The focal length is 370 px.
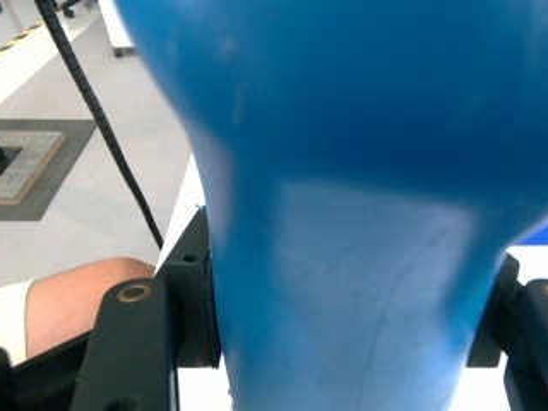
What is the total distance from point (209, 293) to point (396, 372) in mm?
40

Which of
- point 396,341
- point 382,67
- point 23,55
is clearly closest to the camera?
point 382,67

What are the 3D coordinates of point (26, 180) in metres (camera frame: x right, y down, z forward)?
(-1.007, -0.101, 1.545)

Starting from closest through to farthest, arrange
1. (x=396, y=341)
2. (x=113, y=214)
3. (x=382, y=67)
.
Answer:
(x=382, y=67) < (x=396, y=341) < (x=113, y=214)

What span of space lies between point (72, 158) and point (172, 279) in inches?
71.23

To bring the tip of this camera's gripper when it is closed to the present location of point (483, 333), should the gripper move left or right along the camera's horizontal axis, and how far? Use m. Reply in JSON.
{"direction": "right", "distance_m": 0.031}

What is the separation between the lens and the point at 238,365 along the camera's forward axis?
7.8 centimetres

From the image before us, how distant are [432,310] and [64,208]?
63.41 inches

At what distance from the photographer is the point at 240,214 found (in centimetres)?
5.5

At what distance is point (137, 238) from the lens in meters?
1.333

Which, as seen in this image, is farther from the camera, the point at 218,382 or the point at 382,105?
the point at 218,382

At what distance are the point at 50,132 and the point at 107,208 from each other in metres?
0.647

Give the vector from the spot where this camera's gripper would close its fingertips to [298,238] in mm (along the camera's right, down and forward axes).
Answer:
(-9, -2, -59)

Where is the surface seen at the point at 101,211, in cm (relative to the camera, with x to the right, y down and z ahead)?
(-64.9, 2.3, 142.8)

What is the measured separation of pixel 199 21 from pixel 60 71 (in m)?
2.642

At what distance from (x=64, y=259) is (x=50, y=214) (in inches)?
9.45

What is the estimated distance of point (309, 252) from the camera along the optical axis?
5.4 cm

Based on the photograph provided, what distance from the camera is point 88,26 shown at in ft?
8.851

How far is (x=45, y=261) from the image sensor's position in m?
1.280

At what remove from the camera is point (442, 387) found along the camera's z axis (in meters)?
0.076

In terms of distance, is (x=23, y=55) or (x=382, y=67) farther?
(x=23, y=55)

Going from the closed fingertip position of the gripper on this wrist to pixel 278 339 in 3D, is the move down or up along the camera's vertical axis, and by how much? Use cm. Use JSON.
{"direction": "down", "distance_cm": 1.8}

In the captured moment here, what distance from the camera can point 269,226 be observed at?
2.10 inches

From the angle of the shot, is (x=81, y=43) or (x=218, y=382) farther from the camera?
(x=81, y=43)

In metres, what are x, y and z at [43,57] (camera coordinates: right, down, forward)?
(-1.417, -0.914, 2.328)

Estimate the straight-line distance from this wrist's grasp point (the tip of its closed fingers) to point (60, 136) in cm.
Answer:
197.4

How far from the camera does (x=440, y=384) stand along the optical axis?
0.074 m
